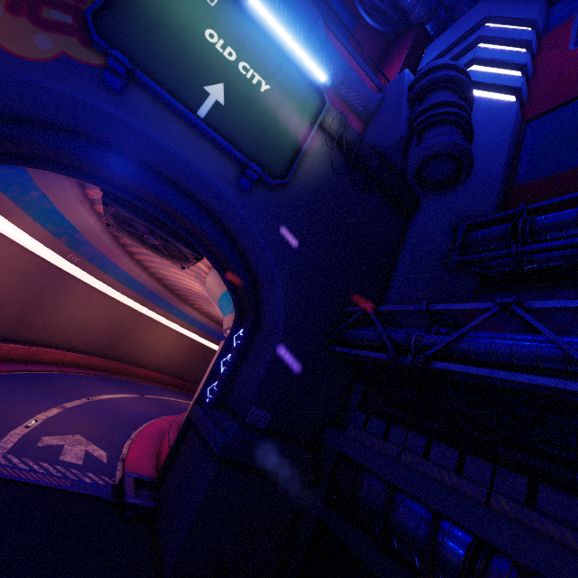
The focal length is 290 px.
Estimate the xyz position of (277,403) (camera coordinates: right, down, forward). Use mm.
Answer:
(-446, 4512, 11414)

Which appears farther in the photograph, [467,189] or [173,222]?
[467,189]

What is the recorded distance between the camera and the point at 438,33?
2939 centimetres

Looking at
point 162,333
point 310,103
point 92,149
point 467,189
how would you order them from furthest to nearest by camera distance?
point 162,333 > point 467,189 > point 310,103 > point 92,149

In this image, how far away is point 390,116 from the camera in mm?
15664

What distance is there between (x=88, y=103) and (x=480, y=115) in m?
20.8

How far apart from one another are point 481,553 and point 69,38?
1810 cm

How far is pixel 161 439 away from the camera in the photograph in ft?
65.0

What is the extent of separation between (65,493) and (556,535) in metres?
14.6

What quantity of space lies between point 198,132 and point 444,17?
1332 inches

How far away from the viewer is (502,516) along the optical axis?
22.0 ft

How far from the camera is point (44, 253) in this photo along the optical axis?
21.4 m

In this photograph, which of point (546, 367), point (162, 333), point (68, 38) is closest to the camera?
point (546, 367)

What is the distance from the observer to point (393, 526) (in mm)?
8656

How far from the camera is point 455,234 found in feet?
49.4

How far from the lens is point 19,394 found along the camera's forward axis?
1709 cm

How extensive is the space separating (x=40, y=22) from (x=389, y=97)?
16.4 metres

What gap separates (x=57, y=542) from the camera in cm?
833

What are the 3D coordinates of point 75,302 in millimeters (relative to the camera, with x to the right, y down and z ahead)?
(-19758, 1211, 26734)

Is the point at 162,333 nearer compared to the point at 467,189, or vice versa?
the point at 467,189

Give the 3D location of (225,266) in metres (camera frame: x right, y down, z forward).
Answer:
(-3.35, -1.16, 15.20)

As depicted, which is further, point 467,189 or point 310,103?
point 467,189

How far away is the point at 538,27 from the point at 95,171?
101ft
